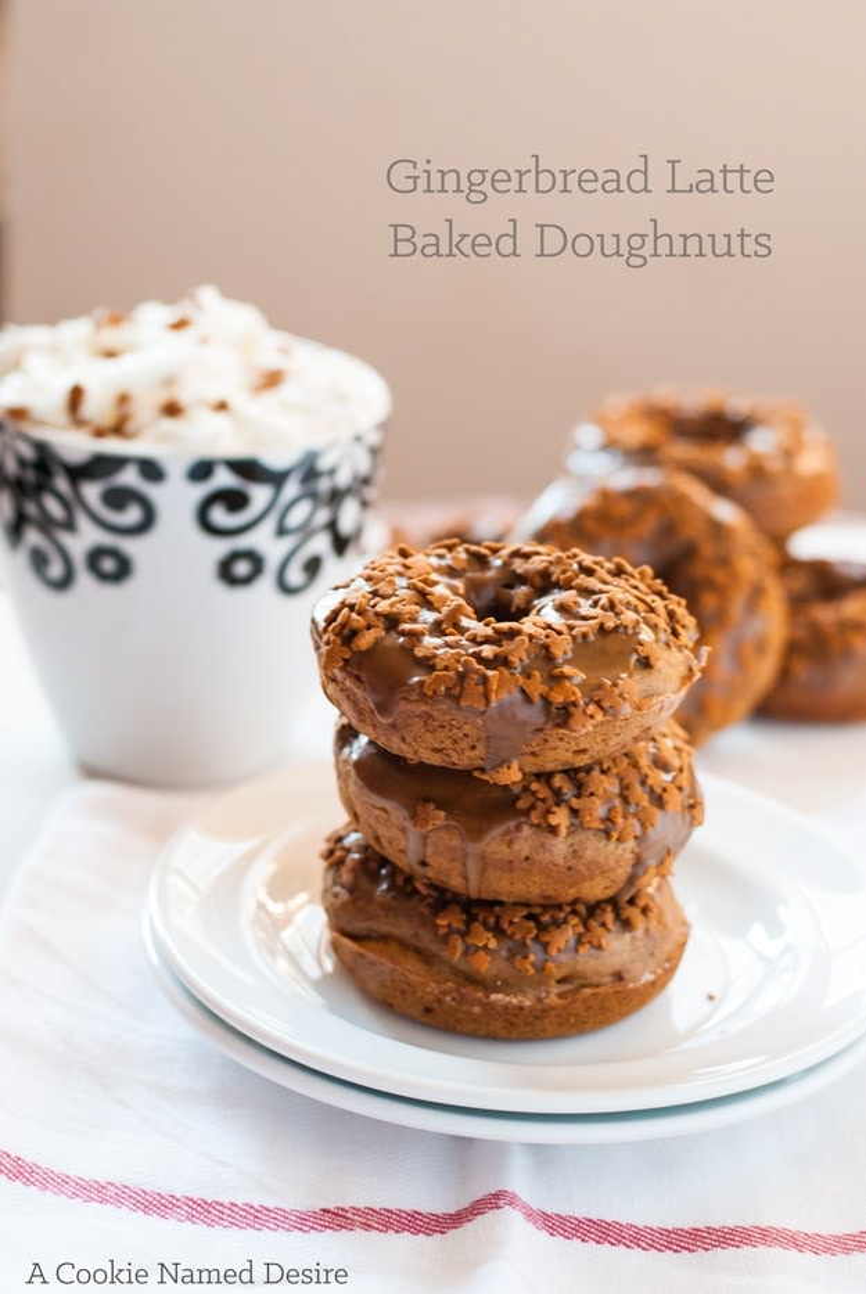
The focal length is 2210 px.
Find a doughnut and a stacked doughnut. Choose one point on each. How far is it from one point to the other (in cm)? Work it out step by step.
Doughnut: at (503, 656), depth: about 43.8 cm
Stacked doughnut: at (509, 784), depth: about 45.2 cm
Offset in the image plane: about 2.6 cm
Depth offset = 45.2 - 43.8 = 1.4 cm
Straight-line distance = sqrt(offset in the image plane^2 + depth offset^2) = sqrt(2.6^2 + 1.4^2) = 3.0 cm
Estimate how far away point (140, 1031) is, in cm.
48.2
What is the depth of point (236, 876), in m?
0.51
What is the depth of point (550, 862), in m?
0.45
